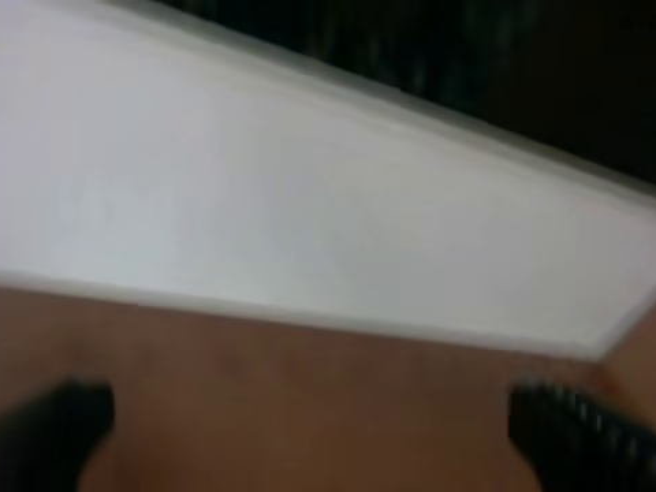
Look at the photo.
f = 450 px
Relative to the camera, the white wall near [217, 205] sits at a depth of 57.6 cm.
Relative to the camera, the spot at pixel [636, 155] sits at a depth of 108.1 cm.
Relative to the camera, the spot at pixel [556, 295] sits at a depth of 87.5 cm.
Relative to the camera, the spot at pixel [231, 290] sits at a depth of 66.6 cm.
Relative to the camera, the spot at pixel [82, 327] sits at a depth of 56.6 cm.
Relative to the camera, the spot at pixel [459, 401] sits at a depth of 74.1 cm.
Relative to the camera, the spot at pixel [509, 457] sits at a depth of 68.2 cm.
